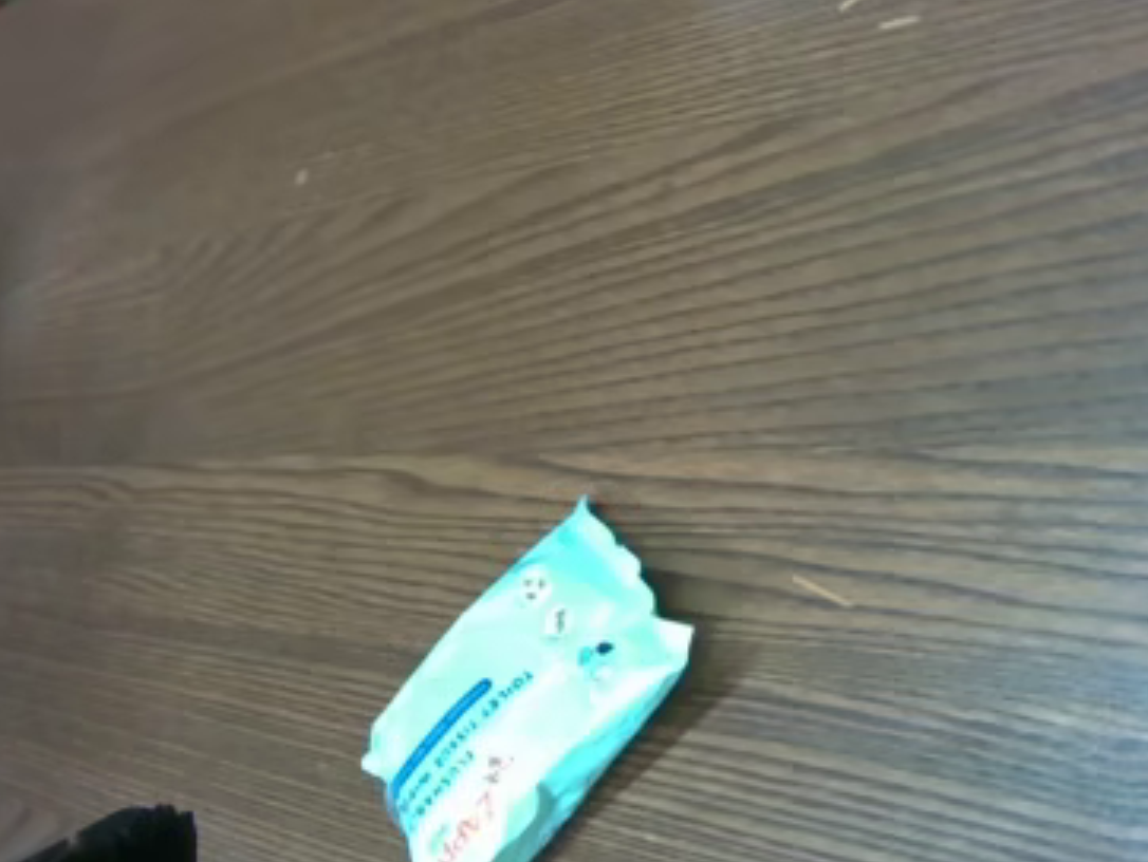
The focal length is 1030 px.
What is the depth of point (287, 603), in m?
0.411
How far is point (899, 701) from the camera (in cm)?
27.4
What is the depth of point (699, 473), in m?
0.329
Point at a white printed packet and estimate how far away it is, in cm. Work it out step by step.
Pixel: (534, 695)
Opposite edges: (410, 845), (640, 562)
Size in pixels = √((640 − 410)² + (845 − 562)²) = 365 px
Real size ≈ 10.9 cm
Depth = focal length × real size ÷ size in pixels = 1030 × 10.9 ÷ 365 = 30.8 cm
